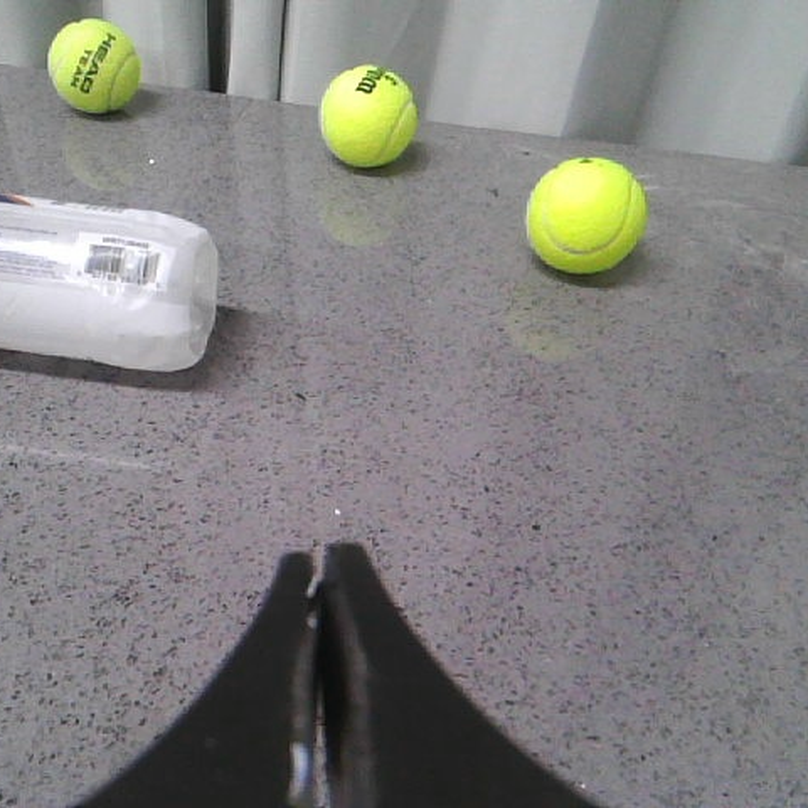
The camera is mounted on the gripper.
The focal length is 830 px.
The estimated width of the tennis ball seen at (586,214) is 7 cm.
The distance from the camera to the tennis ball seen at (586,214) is 47 cm.
